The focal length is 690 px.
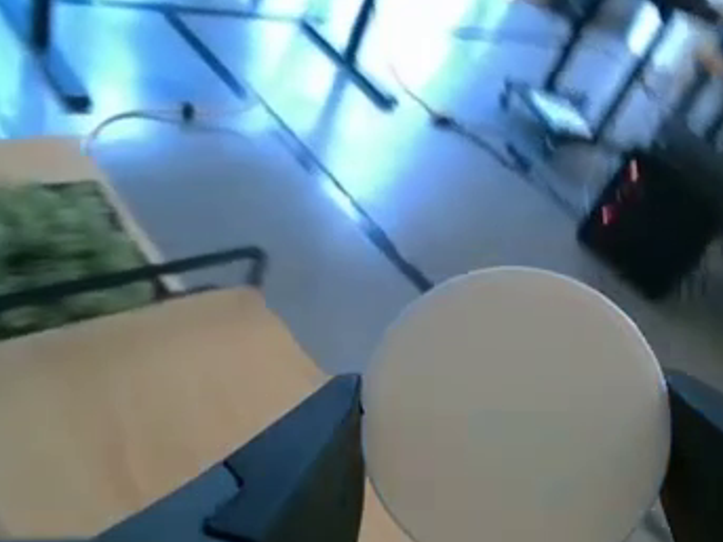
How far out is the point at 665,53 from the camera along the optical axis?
129.07 inches

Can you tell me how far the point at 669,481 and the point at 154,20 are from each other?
324.7 cm

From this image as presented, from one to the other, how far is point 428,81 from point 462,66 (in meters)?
0.44

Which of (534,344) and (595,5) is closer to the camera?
(534,344)

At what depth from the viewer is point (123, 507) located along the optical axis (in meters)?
0.35

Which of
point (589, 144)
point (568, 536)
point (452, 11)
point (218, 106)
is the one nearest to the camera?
point (568, 536)

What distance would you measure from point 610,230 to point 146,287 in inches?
101.78

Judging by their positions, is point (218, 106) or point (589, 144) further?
point (589, 144)

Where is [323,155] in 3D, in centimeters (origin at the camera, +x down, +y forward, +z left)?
(-44.1, 265.1, 13.3)

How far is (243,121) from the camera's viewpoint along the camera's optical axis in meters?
2.64

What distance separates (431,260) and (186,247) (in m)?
0.82

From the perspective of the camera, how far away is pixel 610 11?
4064 mm

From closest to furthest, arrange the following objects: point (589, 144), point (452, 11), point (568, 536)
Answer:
point (568, 536) → point (589, 144) → point (452, 11)

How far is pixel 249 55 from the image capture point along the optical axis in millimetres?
3067

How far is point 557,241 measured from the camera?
2.77m

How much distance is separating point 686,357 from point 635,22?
251.1 cm

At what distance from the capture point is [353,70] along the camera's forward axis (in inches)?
130.25

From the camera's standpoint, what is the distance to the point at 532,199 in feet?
9.74

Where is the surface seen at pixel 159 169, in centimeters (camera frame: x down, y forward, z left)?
(-31.8, 224.6, 62.5)

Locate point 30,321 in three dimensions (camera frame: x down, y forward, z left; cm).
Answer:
(3.1, 43.8, 19.7)

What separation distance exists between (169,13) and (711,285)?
104.62 inches

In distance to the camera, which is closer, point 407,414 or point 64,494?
point 407,414

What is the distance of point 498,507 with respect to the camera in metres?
0.09
